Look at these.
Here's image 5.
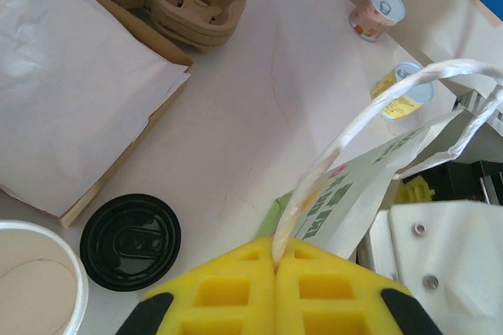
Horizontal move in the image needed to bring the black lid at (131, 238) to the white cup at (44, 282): left.
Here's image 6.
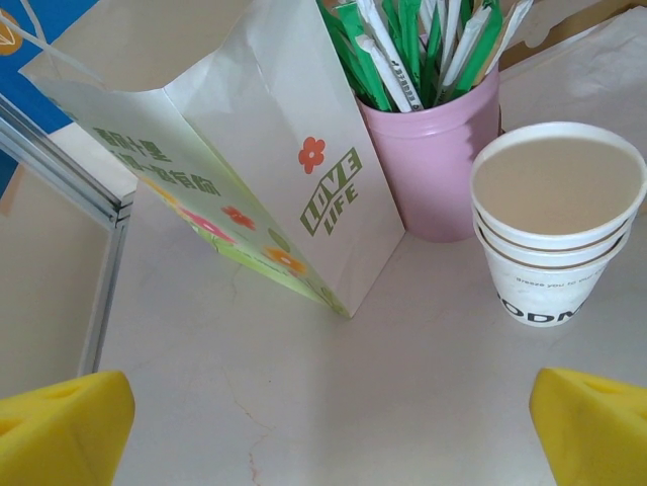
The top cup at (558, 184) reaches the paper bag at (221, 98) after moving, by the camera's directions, 19 cm to the left, 4 cm up and 2 cm back.
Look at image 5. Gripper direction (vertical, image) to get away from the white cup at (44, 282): up.
